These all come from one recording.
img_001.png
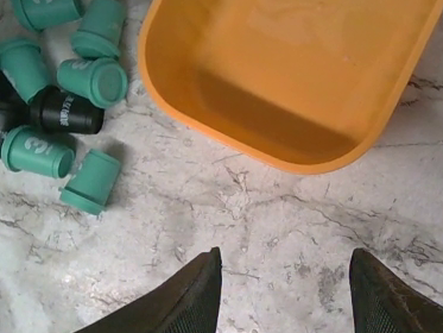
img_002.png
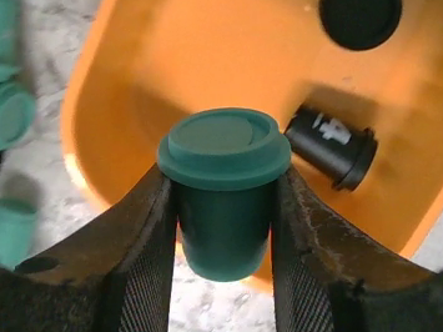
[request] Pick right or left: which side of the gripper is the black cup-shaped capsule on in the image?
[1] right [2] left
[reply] [1]
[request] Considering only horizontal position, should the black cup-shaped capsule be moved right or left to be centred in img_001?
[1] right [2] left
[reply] [1]
